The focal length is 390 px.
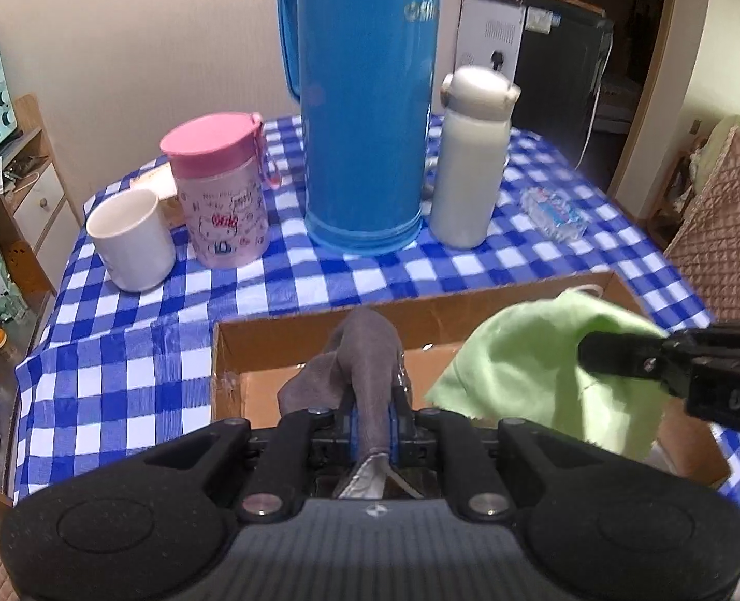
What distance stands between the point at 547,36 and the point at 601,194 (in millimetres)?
453

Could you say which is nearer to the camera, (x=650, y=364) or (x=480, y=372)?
(x=650, y=364)

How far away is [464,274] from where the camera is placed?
1.273ft

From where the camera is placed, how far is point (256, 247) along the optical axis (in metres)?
0.39

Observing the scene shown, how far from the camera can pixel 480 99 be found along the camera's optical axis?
0.29 m

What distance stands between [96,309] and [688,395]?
18.52 inches

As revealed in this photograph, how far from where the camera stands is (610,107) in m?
2.67

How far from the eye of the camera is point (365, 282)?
0.37 m

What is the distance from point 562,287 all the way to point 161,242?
0.38 m

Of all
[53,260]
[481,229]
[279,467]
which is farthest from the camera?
[53,260]

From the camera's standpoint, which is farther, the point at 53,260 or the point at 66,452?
the point at 53,260

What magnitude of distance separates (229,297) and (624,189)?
87.38 inches

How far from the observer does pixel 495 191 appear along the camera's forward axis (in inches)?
14.79

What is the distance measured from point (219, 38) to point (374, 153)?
2.611 feet

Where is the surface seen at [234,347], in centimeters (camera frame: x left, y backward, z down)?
(9.8, -26.6, 3.4)

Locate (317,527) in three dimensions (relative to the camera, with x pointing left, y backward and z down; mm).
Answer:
(9, -55, 37)

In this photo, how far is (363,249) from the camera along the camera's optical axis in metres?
0.40

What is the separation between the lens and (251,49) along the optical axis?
818 mm

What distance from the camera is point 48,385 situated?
0.26 metres

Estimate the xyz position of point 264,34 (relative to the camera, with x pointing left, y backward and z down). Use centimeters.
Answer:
(27.4, -79.7, -68.5)

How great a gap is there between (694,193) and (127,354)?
221.0cm

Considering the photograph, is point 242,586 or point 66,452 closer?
point 242,586

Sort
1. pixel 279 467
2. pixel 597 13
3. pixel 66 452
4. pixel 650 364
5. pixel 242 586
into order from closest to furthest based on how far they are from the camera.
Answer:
pixel 242 586, pixel 279 467, pixel 650 364, pixel 66 452, pixel 597 13
